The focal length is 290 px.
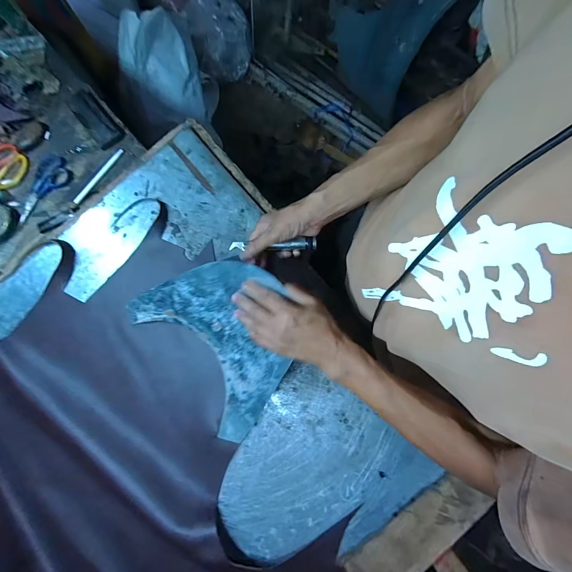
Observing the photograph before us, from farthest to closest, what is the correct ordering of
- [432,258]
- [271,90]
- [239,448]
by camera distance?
[271,90] > [239,448] > [432,258]

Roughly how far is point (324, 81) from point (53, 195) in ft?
4.72

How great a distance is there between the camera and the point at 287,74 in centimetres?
154.1

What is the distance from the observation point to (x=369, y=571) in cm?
44.9

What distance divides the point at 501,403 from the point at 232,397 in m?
0.37

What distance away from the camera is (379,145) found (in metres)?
0.40

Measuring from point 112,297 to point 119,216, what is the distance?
6.18 inches

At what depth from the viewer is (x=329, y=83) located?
1.51m

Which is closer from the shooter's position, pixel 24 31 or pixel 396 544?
pixel 396 544

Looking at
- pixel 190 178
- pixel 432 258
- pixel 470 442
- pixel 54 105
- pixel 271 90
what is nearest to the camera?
pixel 432 258

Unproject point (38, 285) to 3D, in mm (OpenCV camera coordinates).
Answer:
(-471, -1, 555)

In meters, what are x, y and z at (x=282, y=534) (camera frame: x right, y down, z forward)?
(-0.006, 0.396, 0.466)

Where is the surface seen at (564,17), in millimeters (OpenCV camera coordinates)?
(169, -163, 177)

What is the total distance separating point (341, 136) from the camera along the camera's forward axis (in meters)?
1.52

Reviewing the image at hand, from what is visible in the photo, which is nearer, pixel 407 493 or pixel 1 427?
pixel 407 493

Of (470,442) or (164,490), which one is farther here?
(164,490)

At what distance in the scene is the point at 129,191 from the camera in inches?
22.14

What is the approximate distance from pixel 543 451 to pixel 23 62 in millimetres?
1126

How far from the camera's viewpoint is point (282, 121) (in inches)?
61.56

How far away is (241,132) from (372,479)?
1607 millimetres

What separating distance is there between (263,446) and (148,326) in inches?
11.34

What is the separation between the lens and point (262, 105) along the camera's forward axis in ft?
5.13

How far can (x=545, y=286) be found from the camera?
173 millimetres
